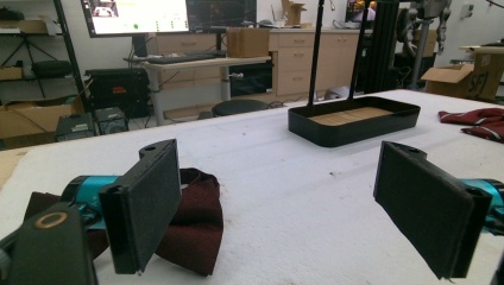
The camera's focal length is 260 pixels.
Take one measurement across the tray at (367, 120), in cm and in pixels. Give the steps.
Physical span ≈ 20.0 cm
Edge pixels: (290, 130), (418, 111)
Span in the image = √((418 - 290)² + (130 - 111)²) = 129 px
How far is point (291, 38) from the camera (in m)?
2.922
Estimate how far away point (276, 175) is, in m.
0.269
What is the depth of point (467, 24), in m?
3.493
